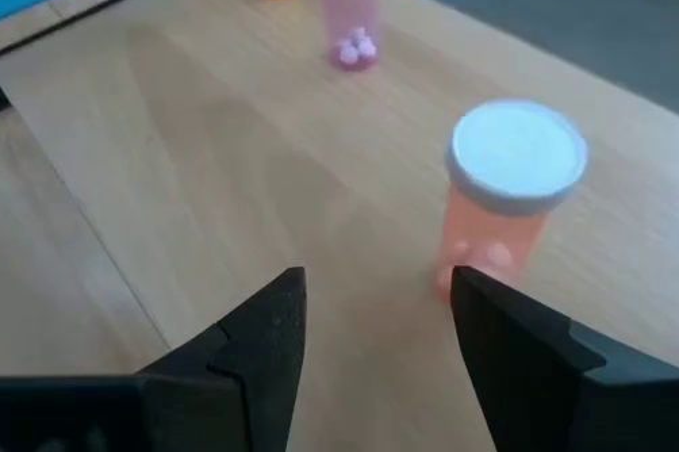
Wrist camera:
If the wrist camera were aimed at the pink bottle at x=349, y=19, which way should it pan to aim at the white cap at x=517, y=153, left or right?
Right
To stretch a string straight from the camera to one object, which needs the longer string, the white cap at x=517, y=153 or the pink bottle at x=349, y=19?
The pink bottle
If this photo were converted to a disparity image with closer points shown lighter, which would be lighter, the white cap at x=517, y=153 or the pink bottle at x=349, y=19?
The white cap
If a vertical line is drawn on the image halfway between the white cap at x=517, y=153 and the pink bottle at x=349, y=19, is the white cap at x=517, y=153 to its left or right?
Right
